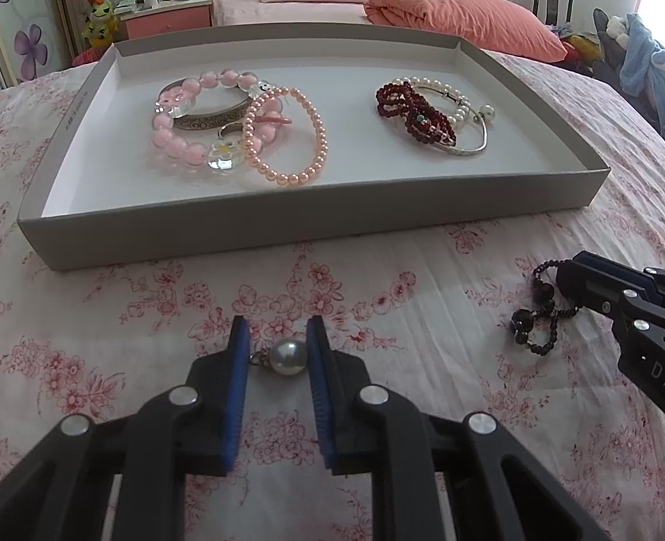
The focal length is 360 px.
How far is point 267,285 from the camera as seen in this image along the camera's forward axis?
142mm

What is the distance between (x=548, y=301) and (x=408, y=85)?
0.166 metres

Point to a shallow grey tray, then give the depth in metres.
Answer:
[308,234], 0.149 metres

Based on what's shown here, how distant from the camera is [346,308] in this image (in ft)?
0.462

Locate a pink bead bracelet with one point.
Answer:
[180,141]

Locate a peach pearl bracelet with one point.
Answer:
(285,138)

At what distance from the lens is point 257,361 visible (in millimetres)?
122

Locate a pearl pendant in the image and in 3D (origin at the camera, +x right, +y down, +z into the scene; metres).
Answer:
(286, 357), at (-0.015, 0.029, 0.117)

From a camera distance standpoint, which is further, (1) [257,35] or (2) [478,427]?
(1) [257,35]

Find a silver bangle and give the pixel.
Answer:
(209, 120)

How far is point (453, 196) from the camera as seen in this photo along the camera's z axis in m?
0.151

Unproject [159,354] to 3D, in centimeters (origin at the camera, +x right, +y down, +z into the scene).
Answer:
(-6.2, 3.2, 11.8)

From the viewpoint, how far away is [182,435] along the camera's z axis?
0.065m

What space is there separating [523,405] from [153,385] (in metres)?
0.143

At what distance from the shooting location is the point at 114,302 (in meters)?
0.126

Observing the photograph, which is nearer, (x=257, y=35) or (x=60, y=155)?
(x=60, y=155)

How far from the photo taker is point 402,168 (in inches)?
7.61

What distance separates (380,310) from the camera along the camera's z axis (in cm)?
14.2

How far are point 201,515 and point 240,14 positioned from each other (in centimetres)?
158.7

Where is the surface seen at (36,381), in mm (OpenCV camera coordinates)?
(-112, 47, 99)

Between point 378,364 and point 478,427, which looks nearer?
point 478,427

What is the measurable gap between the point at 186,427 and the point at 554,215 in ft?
0.734
